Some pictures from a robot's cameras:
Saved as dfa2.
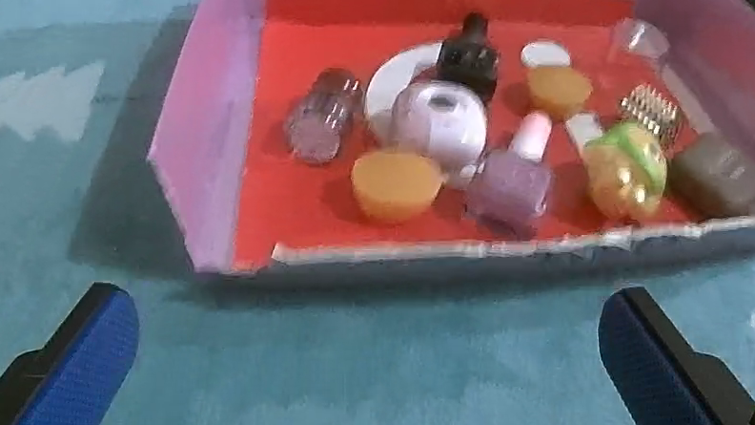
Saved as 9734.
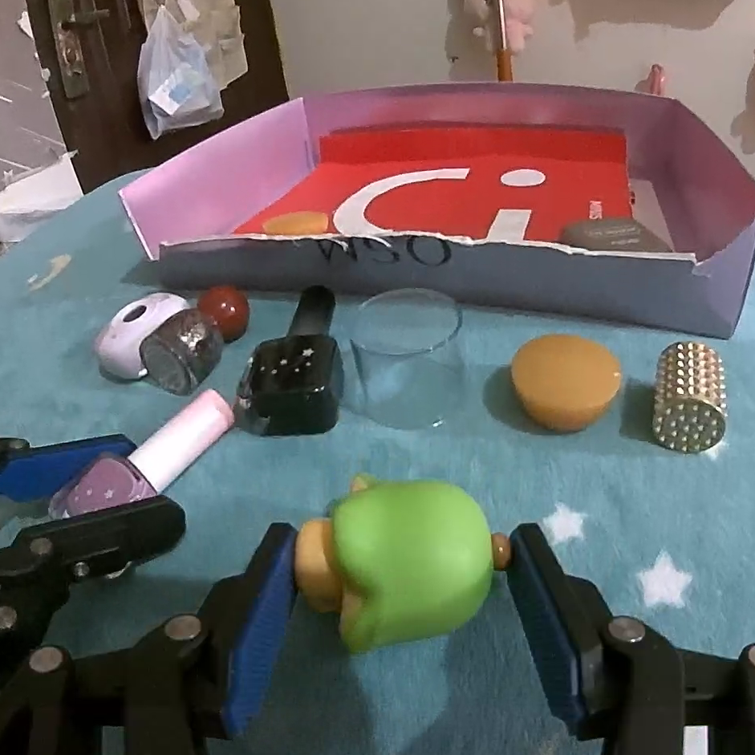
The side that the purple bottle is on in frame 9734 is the left.
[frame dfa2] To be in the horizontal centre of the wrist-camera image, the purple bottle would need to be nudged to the left.
